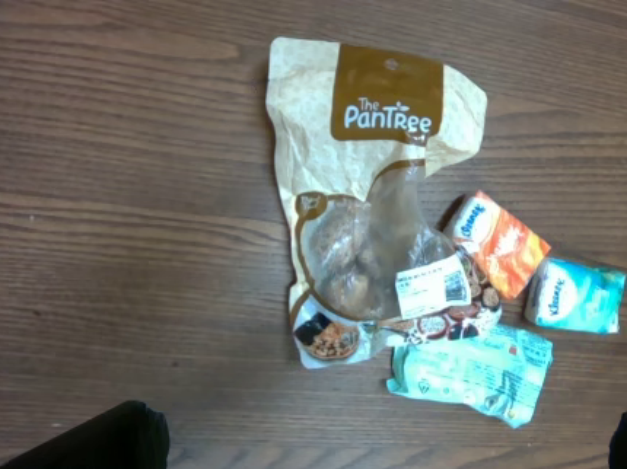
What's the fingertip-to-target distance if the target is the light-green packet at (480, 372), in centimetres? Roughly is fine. Distance is 26 cm.
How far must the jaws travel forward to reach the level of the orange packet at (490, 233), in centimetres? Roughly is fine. Roughly 25 cm ahead of the tips.
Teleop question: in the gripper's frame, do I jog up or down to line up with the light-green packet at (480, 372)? You'd move down.
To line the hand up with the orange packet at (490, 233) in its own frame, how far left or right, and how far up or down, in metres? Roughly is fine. It's 0.08 m to the right and 0.06 m down in the gripper's frame.
